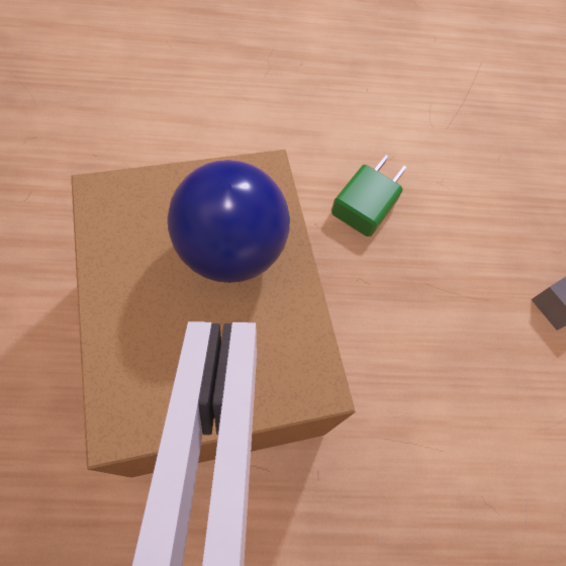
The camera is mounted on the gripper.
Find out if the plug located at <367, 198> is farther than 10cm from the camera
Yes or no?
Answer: yes
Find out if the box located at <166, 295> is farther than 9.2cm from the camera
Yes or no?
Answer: yes
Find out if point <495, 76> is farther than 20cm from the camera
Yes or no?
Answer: yes
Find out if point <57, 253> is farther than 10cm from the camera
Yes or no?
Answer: yes
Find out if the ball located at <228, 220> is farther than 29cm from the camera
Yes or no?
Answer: no
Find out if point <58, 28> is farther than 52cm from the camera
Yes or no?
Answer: no
